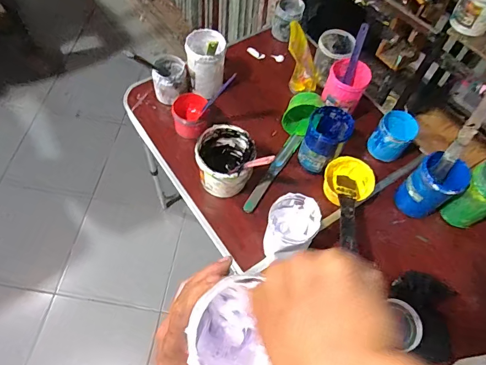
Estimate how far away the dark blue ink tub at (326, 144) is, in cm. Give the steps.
Edge pixels: (341, 108), (306, 171)
Actual size ≈ 16.8 cm
Size in pixels = √((341 − 306)² + (171 − 108)²) = 72 px
Focal length ≈ 380 px
Depth = focal length × actual size / size in pixels = 380 × 16.8 / 72 = 88.7 cm
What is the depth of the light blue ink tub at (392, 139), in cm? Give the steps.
Edge pixels: (410, 113), (373, 158)
Actual size ≈ 14.2 cm
Size in pixels = √((410 − 373)² + (158 − 113)²) = 58 px
Depth = focal length × actual size / size in pixels = 380 × 14.2 / 58 = 93.0 cm
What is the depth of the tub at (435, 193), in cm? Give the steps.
Edge pixels: (396, 206), (464, 161)
Actual size ≈ 18.7 cm
Size in pixels = √((464 − 396)² + (206 − 161)²) = 82 px
Depth = focal length × actual size / size in pixels = 380 × 18.7 / 82 = 86.7 cm
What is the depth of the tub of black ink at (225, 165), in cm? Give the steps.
Edge pixels: (225, 123), (225, 198)
Actual size ≈ 16.9 cm
Size in pixels = 198 − 123 = 75 px
Depth = focal length × actual size / size in pixels = 380 × 16.9 / 75 = 85.6 cm
